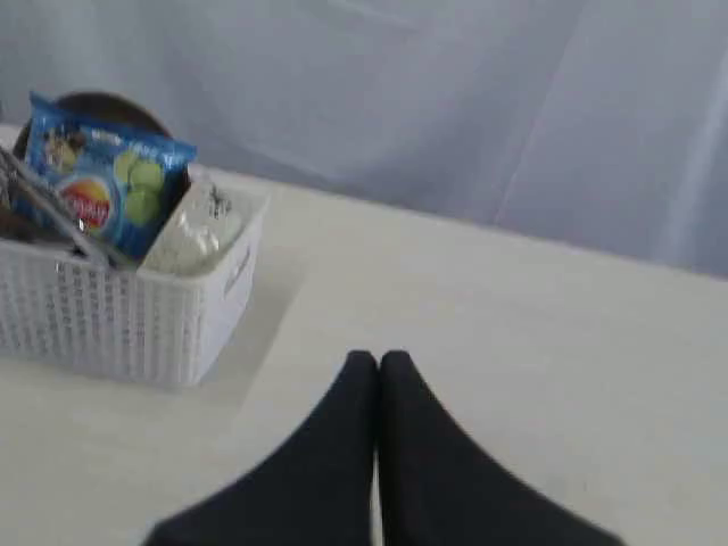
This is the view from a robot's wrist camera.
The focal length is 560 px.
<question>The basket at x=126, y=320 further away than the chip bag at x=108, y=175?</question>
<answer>no</answer>
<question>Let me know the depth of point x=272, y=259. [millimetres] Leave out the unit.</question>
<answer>522</answer>
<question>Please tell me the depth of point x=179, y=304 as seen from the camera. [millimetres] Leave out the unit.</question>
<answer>347</answer>
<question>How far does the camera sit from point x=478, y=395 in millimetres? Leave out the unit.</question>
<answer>409</answer>
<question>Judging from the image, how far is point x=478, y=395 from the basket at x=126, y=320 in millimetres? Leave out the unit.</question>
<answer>246</answer>
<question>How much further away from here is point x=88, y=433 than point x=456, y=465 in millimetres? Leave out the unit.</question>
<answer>257</answer>
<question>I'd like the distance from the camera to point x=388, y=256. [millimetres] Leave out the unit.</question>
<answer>560</answer>
